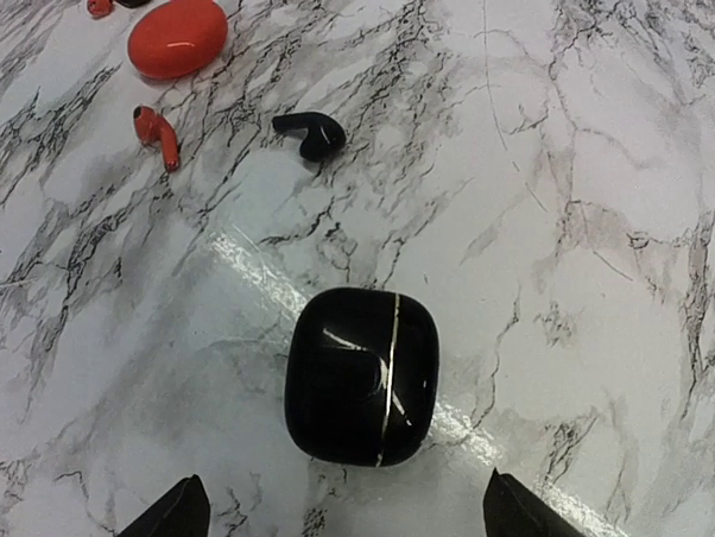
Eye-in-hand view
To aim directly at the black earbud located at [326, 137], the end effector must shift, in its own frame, up.
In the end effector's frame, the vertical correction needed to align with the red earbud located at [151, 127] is 0.089 m up.
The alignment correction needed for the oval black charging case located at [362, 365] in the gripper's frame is 0.005 m to the right and 0.024 m up.
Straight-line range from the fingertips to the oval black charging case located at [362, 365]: 0.037 m.
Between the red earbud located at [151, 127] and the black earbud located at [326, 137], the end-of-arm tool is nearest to the black earbud.
